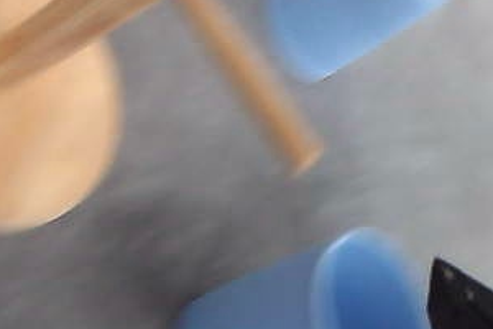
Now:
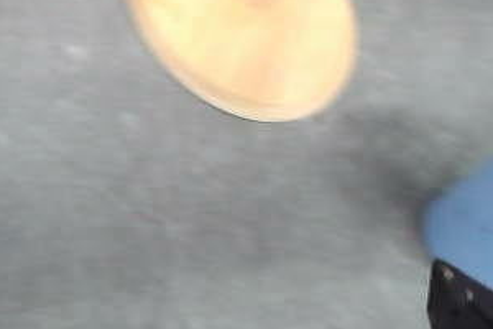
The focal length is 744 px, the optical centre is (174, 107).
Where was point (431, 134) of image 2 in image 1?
[189, 225]
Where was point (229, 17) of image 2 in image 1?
out of view
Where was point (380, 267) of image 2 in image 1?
out of view
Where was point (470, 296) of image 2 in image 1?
on the gripper
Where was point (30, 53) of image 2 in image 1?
out of view
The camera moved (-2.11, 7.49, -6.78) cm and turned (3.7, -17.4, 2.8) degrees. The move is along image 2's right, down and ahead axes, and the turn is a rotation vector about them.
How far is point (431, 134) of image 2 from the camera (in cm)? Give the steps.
Same point in image 1: (189, 225)
Lens distortion: small
Without the rotation = (189, 225) rotated by (-3.7, 17.4, -2.8) degrees = (433, 277)
Parallax in y = 277 − 134 = 143 px
Pixels from centre = 277 − 107 = 170 px
Depth = (focal length × move down − pixels from centre × move ahead) ÷ parallax = (744 × 7.49 − 170 × (-6.78)) ÷ 143 = (5572.56 − (-1152.6)) ÷ 143 = 6725.16 ÷ 143 = 47.0 cm
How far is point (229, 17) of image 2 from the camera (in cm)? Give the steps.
Same point in image 1: out of view, so can't triangulate
Depth ≈ 42.2 cm
